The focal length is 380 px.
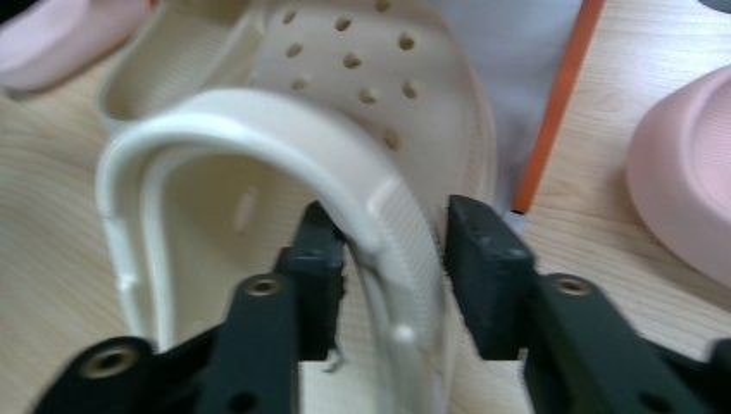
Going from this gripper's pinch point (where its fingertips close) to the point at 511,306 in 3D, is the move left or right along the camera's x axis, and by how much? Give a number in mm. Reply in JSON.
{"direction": "right", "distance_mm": 20}

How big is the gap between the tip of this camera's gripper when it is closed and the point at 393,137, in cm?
2.8

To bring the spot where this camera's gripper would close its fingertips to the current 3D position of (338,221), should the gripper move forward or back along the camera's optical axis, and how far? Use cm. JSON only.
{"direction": "back", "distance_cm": 3.0}

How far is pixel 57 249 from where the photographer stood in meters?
0.235

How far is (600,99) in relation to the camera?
19.9 centimetres

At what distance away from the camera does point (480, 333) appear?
7.7 cm

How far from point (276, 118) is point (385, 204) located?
0.029 m

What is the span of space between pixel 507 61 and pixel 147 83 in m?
0.204

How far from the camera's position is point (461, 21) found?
0.238 metres

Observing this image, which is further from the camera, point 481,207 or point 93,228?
point 93,228

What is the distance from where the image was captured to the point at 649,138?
146 millimetres

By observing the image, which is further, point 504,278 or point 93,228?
point 93,228

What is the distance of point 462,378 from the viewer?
0.150 m

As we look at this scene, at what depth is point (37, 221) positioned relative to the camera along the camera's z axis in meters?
0.252

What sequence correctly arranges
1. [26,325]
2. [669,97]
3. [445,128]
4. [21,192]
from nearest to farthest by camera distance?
[445,128] → [669,97] → [26,325] → [21,192]

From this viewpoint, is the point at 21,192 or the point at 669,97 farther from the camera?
the point at 21,192

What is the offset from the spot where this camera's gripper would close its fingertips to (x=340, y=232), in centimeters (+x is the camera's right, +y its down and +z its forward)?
(-1.4, -0.1, -2.7)

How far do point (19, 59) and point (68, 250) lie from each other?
0.649 ft

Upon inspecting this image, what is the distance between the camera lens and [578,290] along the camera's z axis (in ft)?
0.224

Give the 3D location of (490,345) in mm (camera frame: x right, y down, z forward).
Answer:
(26, 28, 76)

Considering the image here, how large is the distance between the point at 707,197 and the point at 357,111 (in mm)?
123

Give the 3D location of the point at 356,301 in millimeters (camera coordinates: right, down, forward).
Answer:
(-4, 44, 174)

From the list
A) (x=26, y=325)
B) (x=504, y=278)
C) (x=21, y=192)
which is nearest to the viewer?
(x=504, y=278)

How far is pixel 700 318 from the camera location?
14.2 centimetres

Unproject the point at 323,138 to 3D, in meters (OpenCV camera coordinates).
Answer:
(-0.009, -0.014, 0.078)

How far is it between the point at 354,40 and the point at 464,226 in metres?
0.084

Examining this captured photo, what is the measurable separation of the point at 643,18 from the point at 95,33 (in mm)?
405
